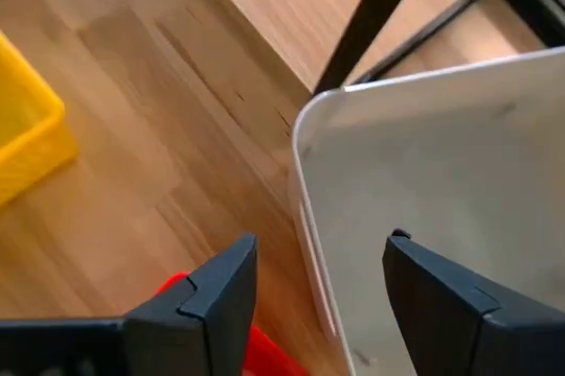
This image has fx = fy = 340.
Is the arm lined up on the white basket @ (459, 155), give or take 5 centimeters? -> no
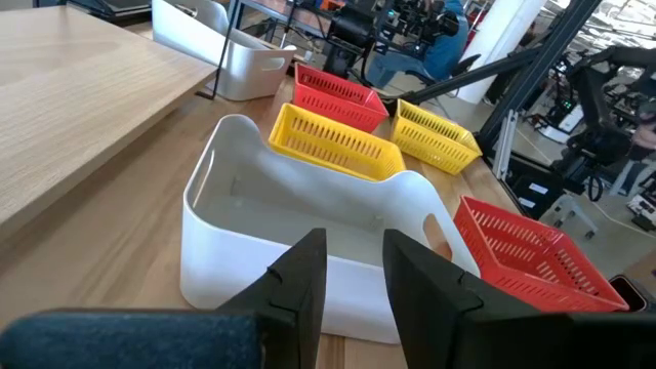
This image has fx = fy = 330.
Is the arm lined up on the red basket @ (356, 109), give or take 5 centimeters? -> yes
